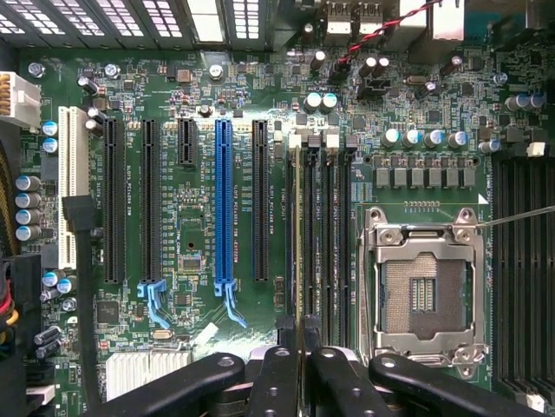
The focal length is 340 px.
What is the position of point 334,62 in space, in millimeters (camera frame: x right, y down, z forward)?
(34, -87, 197)

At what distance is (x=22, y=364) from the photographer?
0.556 feet

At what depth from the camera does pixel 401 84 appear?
0.667 feet

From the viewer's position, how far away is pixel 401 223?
7.94 inches

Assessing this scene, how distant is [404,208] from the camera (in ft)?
0.664

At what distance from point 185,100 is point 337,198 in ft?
0.344

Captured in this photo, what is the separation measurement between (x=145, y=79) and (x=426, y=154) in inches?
6.71

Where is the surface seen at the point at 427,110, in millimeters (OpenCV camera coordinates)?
(91, -61, 204)

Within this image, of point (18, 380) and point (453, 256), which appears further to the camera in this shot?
point (453, 256)

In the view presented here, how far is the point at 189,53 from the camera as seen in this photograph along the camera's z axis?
0.645 feet

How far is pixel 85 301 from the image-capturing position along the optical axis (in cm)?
18.6

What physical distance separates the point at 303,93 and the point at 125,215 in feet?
0.409

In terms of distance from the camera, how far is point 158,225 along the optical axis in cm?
19.4

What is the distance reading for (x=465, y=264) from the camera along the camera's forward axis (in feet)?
0.664

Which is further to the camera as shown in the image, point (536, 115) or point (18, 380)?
point (536, 115)

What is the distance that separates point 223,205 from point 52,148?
0.321ft
